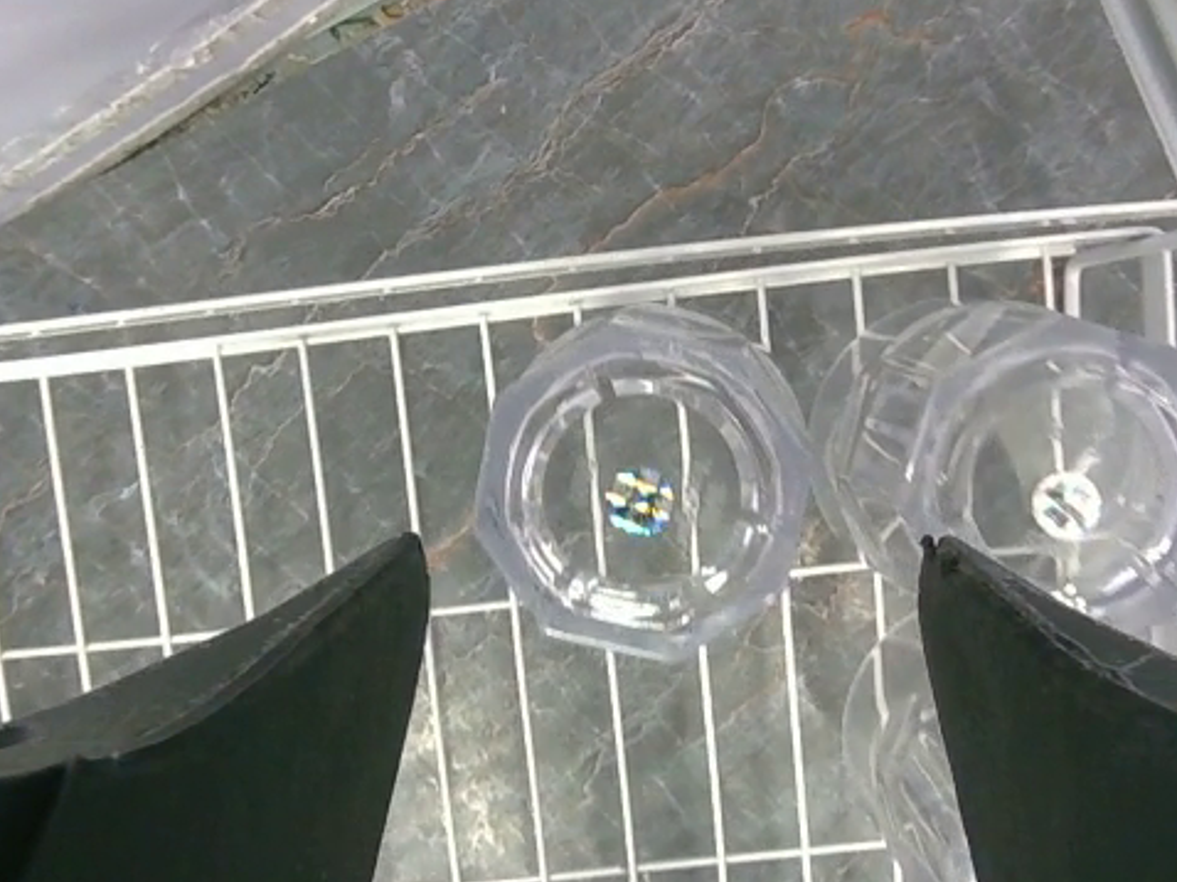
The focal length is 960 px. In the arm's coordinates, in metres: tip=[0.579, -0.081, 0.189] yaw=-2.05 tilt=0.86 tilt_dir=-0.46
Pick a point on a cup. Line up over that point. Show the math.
Cup: pixel (636, 506)
Spot straight below the gripper: (674, 540)
Offset right in the image ≈ -0.007 m
Offset up in the image ≈ 0.007 m
Image right, in the arm's axes = (cos(yaw), sin(yaw)) = (cos(-2.05), sin(-2.05)) = (-0.461, -0.887)
Image up, in the arm's axes = (-sin(yaw), cos(yaw)) = (0.887, -0.461)
Move = offset right * image right + offset up * image up = -0.007 * (-0.461, -0.887) + 0.007 * (0.887, -0.461) = (0.009, 0.003) m
New position = tip + move = (0.579, -0.081) + (0.009, 0.003) = (0.588, -0.078) m
Distance to move = sqrt(0.009^2 + 0.003^2) = 0.009 m
Lined up to begin with (within 0.02 m)? 0.009 < 0.02, so yes
